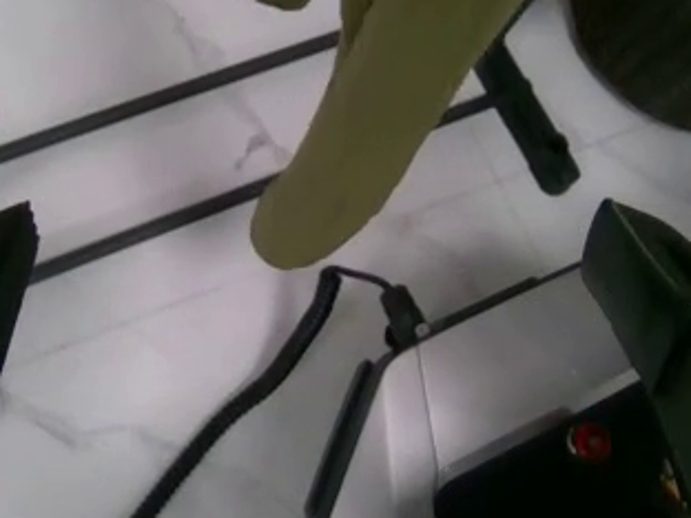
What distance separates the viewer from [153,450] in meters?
0.731

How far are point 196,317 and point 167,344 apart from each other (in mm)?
42

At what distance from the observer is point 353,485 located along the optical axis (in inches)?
20.67

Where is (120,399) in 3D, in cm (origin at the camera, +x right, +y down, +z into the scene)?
(-23.6, 14.8, 73.6)

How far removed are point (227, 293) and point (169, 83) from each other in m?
0.262

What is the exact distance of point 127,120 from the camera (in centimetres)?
80.8

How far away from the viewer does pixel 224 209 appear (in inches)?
31.79

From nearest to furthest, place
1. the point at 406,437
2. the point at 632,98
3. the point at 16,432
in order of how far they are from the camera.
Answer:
1. the point at 406,437
2. the point at 16,432
3. the point at 632,98

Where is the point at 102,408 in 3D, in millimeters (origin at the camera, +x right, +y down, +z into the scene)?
(-253, 156, 730)

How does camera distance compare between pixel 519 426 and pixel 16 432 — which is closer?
pixel 519 426

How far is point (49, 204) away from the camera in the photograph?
2.512 feet

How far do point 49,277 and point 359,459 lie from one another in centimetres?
40.9

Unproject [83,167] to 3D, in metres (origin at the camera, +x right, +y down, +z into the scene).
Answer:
(-0.297, -0.104, 0.785)

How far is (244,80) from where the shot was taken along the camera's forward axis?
852 mm

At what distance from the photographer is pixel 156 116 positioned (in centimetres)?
81.7

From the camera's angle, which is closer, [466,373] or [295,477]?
[466,373]

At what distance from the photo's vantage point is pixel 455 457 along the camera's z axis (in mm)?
538

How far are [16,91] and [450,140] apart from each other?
0.518m

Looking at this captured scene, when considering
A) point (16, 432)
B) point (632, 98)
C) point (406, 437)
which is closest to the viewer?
point (406, 437)

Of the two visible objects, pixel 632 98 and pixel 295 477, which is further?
pixel 632 98

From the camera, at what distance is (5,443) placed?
0.699m

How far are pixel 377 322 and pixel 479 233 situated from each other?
168mm

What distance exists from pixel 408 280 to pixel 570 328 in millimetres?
290
